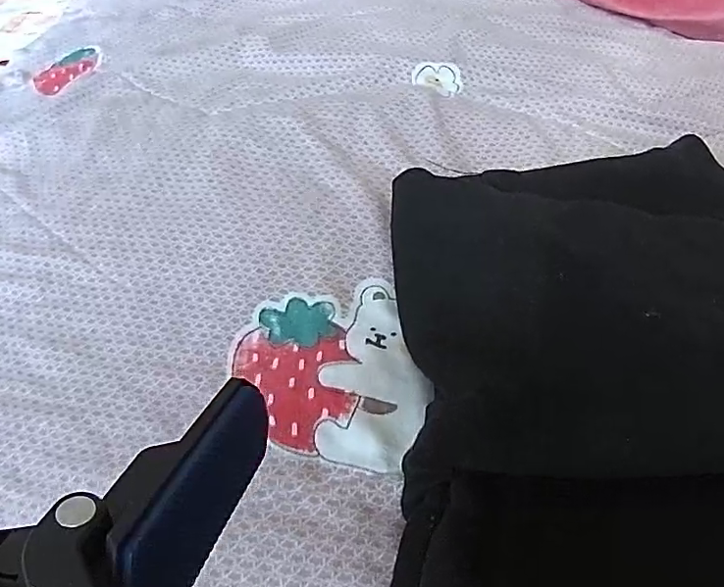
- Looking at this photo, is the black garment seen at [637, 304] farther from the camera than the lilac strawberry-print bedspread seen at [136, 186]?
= no
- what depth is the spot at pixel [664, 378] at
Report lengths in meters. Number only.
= 0.192
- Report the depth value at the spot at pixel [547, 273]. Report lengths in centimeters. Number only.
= 23.1
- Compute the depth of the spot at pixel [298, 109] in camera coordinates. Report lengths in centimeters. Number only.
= 34.3
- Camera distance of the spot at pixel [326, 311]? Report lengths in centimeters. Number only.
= 24.8
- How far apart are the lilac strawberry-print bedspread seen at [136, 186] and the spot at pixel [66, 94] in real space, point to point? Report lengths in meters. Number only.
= 0.133
